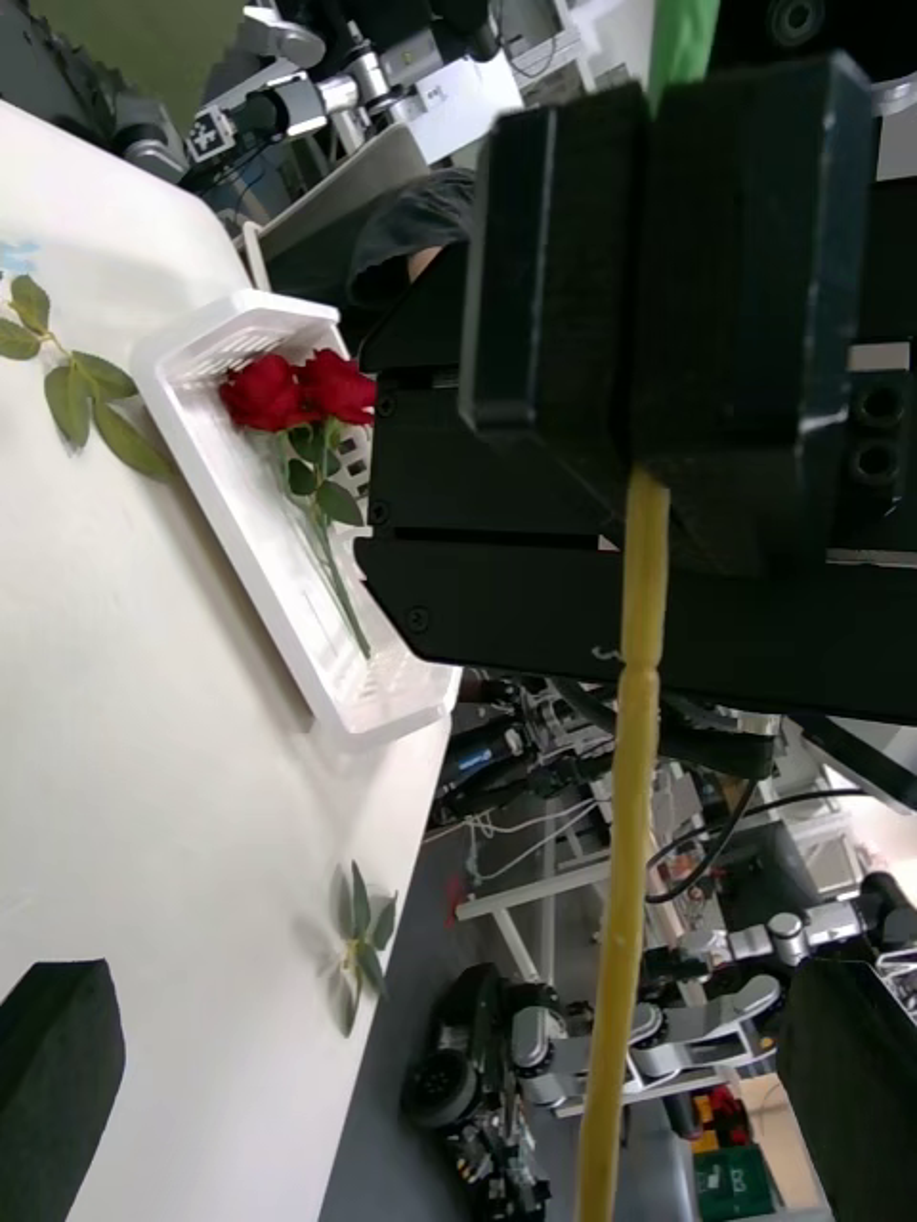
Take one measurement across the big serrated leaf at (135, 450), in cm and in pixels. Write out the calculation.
Real size ≈ 6.7 cm
Endpoints: (94, 412), (163, 476)
Apparent size = √((163 - 94)² + (476 - 412)²) = 94 px
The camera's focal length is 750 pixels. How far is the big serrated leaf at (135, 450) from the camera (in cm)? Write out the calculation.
Distance from the camera = focal length × real size / apparent size = 750 × 6.7 / 94 = 53.5 cm
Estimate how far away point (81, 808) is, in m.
0.381
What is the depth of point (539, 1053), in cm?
217.3
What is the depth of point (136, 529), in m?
0.514
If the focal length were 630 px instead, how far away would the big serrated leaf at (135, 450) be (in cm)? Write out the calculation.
Distance from the camera = focal length × real size / apparent size = 630 × 6.7 / 94 = 44.9 cm
